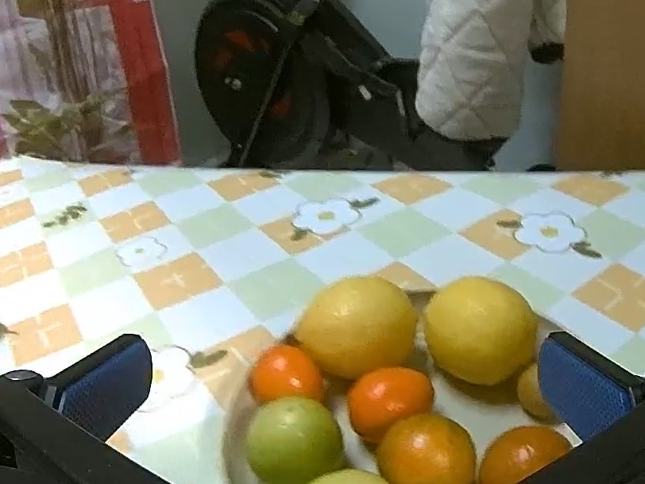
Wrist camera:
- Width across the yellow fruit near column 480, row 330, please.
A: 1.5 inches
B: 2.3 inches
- B
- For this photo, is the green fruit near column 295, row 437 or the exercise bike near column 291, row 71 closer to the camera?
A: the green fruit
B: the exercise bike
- A
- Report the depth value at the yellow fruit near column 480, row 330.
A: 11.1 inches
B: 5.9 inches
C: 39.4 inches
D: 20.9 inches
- A
